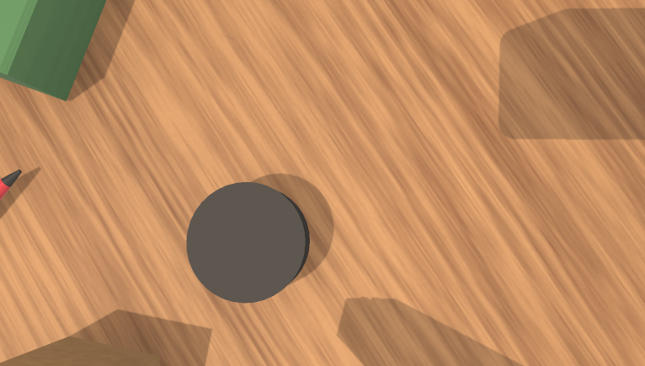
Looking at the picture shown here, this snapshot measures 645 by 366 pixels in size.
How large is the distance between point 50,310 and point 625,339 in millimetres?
141

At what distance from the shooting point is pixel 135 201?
0.419 ft

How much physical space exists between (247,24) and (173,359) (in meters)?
0.087

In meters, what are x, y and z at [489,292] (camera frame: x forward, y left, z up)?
(0.121, -0.040, -0.026)

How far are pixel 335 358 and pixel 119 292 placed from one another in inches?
2.23

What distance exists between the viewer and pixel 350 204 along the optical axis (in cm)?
12.5

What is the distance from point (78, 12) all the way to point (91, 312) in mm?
75

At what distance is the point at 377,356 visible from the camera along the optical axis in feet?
0.397

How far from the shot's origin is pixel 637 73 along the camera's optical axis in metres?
0.124

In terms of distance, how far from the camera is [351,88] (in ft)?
0.418

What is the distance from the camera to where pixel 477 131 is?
0.125 m

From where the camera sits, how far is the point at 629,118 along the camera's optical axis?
0.403ft

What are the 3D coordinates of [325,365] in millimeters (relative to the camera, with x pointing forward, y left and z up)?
(121, -1, -44)

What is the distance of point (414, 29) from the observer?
0.128m
